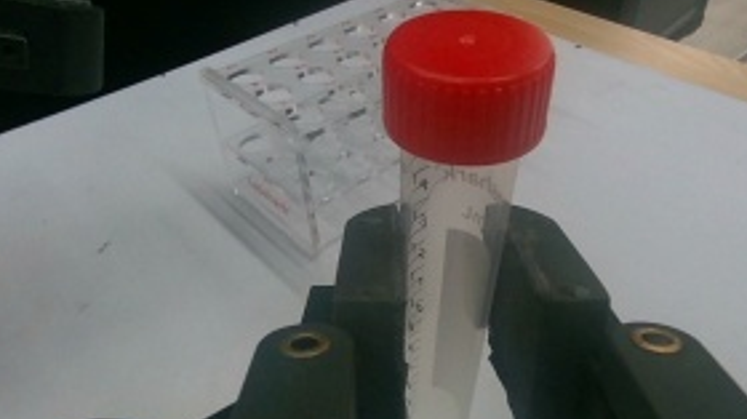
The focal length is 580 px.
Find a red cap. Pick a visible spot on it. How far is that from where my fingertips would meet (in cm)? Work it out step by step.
Where the fingertips would meet: at (450, 295), depth ≈ 11.2 cm
Red cap: at (465, 57), depth ≈ 6.4 cm
Forward = object depth − fingertip depth = 6.4 − 11.2 = -4.8 cm
Right of the fingertips ≈ -0.2 cm
Down from the fingertips ≈ -2.9 cm
Distance = √(forward² + right² + down²) = √((-4.8)² + (-0.2)² + (-2.9)²) = 5.6 cm
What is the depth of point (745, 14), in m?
2.125
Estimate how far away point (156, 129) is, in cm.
37.8
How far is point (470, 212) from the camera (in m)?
0.076
